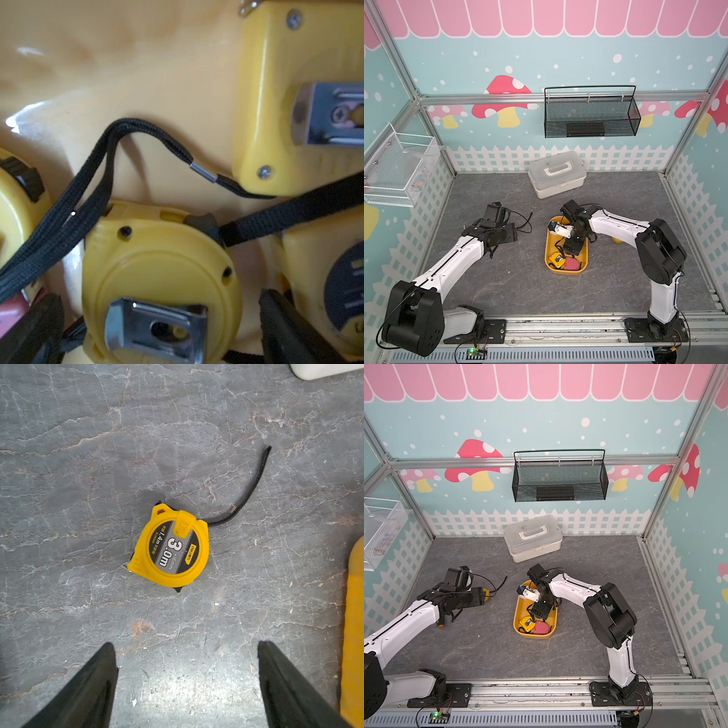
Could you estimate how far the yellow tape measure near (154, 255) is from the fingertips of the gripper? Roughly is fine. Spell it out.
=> Twenty-seven millimetres
